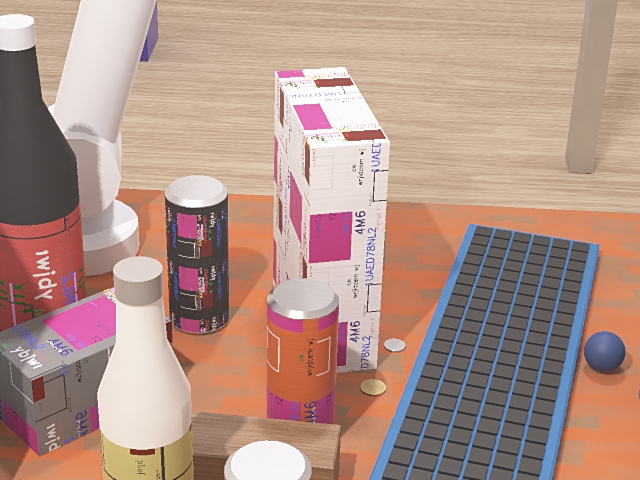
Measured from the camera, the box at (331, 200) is one hundred one centimetres away.
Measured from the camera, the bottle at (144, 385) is eighty-one centimetres away.
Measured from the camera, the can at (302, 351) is ninety-five centimetres away.
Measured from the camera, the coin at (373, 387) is one hundred eight centimetres away.
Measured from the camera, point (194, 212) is one hundred eight centimetres away.
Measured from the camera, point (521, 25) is four hundred twenty-six centimetres away.
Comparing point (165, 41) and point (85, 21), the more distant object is point (165, 41).
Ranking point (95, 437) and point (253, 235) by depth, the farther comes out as point (253, 235).
